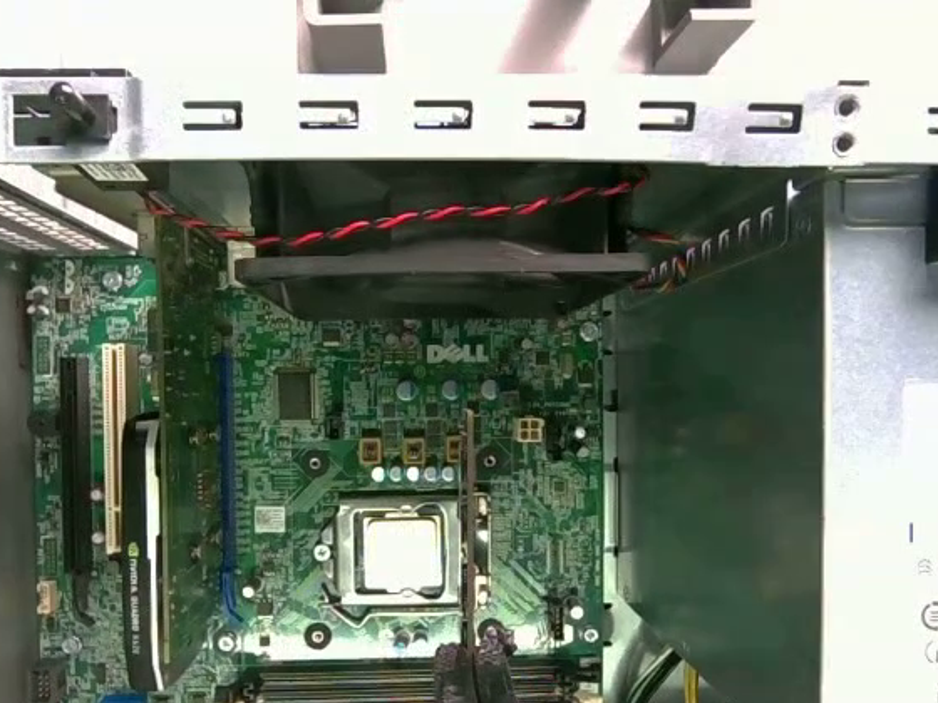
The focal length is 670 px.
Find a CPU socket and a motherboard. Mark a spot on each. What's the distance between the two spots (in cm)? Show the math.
CPU socket: pixel (394, 544), depth ≈ 28.1 cm
Motherboard: pixel (332, 459), depth ≈ 28.5 cm
Offset in the image plane ≈ 4.5 cm
Depth offset = 28.5 - 28.1 = 0.4 cm
Straight-line distance = √(offset in the image plane² + depth offset²) = √(4.5² + 0.4²) = 4.5 cm
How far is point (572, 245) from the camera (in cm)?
14.5
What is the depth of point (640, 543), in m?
0.268
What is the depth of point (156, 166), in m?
0.131
